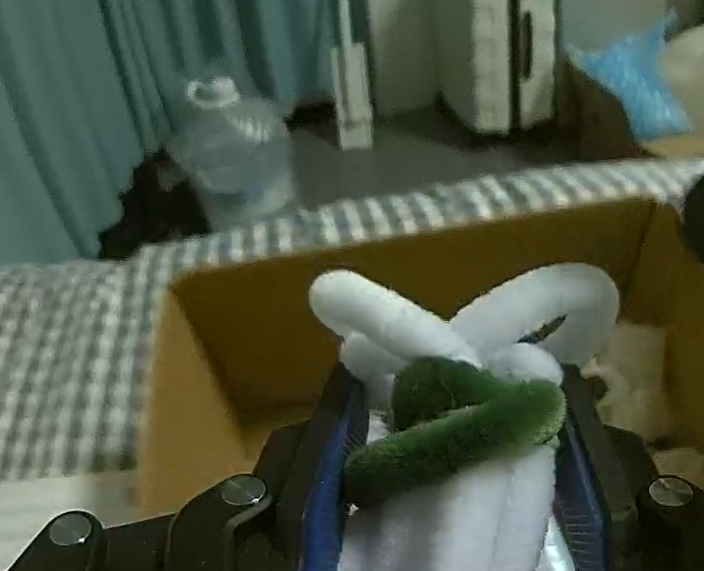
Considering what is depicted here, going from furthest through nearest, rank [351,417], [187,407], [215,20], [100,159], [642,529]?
[215,20], [100,159], [187,407], [351,417], [642,529]

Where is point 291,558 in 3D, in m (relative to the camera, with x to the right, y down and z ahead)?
(-0.009, 0.037, 0.073)

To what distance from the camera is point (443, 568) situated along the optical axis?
3.13 inches

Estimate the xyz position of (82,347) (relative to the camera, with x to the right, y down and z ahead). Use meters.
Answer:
(-0.177, 0.043, 0.354)

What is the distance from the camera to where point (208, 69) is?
190.1 centimetres

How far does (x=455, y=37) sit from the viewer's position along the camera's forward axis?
1636 millimetres

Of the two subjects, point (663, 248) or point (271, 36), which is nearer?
point (663, 248)

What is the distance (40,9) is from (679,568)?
1.669 metres

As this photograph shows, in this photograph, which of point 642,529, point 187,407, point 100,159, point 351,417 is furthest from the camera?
point 100,159

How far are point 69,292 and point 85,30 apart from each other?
150.8 centimetres

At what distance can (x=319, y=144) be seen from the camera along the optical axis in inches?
76.72

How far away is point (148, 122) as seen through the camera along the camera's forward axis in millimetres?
1919

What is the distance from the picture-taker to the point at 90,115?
1.573 metres

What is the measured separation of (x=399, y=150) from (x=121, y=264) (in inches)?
59.54

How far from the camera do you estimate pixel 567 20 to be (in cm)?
148.2

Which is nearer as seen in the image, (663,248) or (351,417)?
(351,417)

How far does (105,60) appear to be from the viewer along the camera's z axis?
5.576ft

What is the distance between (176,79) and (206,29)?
19.9cm

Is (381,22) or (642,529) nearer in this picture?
(642,529)

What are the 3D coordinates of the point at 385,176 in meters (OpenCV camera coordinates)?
(0.097, -0.325, 1.731)

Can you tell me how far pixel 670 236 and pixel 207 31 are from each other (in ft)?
6.306

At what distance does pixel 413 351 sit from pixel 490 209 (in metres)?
0.318

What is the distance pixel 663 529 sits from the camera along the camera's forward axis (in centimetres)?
6.7
